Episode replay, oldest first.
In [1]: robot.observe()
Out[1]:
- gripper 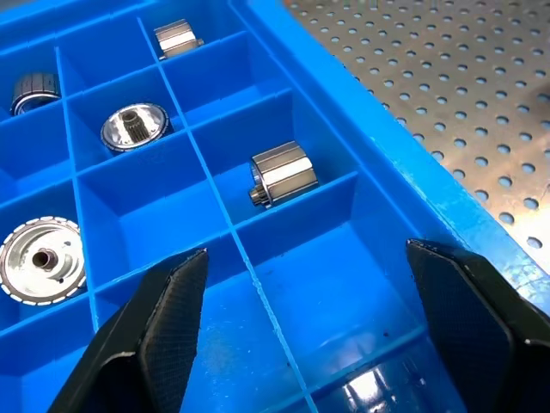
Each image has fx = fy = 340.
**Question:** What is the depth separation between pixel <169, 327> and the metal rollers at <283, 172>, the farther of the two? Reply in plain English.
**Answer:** Measured from the camera, the metal rollers at <283, 172> sit behind pixel <169, 327> by 3.0 in.

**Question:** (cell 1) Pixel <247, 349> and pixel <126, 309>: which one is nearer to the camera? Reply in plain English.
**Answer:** Of pixel <247, 349> and pixel <126, 309>, the one in front from the camera's view is pixel <126, 309>.

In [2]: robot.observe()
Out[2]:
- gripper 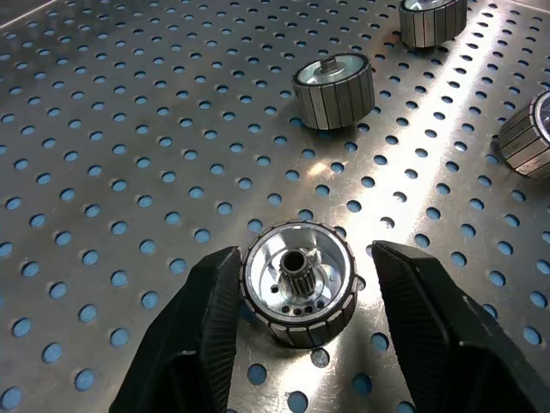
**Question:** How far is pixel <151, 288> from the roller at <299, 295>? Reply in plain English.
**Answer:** Pixel <151, 288> and the roller at <299, 295> sit about 2.5 in from each other.

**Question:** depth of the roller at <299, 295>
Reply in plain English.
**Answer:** The roller at <299, 295> lies at roughly 4.1 in from the camera.

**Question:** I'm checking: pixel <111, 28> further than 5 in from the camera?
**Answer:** Yes.

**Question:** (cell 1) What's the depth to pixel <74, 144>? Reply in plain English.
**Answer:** Along the camera's viewing axis, pixel <74, 144> is 6.4 in out.

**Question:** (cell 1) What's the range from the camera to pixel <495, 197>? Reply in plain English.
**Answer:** The distance between the camera and pixel <495, 197> comes out to 6.8 in.

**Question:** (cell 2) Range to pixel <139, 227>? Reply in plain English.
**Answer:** The photo places pixel <139, 227> at a depth of 5.8 in.

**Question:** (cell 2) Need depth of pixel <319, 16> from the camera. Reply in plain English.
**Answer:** The camera sees pixel <319, 16> at a depth of 9.5 in.

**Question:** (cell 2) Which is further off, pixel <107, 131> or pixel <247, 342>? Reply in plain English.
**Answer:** Checking pixel <107, 131> against pixel <247, 342>, the farther from the camera turns out to be pixel <107, 131>.

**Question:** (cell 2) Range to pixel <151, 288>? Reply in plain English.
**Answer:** Pixel <151, 288> has a depth from the camera of 5.3 in.

